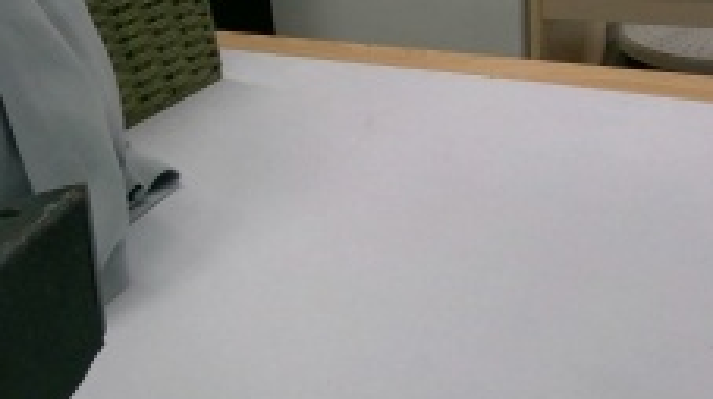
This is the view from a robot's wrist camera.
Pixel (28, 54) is 11 cm above the table.
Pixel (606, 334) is 0 cm above the table.
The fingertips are 13 cm off the table.
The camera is 19 cm above the table.
